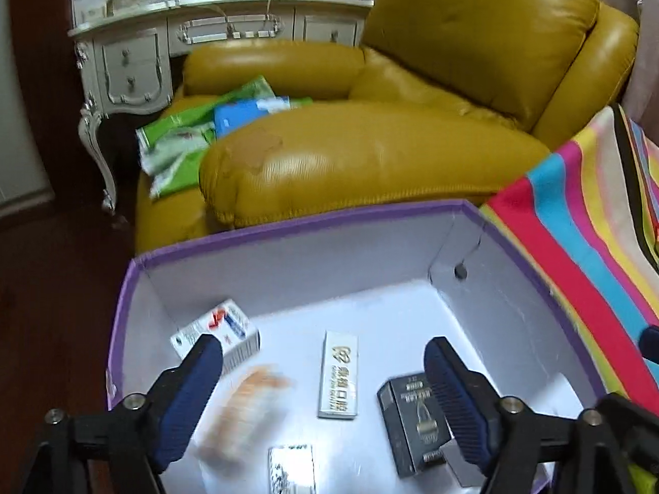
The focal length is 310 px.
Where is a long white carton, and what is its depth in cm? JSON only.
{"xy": [340, 376], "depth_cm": 25.5}
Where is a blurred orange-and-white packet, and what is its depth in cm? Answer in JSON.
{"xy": [246, 411], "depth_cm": 21.6}
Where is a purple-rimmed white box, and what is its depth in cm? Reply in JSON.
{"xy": [434, 254], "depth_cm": 32.9}
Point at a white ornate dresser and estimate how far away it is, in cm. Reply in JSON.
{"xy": [165, 46], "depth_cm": 79.2}
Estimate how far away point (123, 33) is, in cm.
69.7
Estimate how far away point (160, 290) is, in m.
0.231
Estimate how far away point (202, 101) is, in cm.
71.1
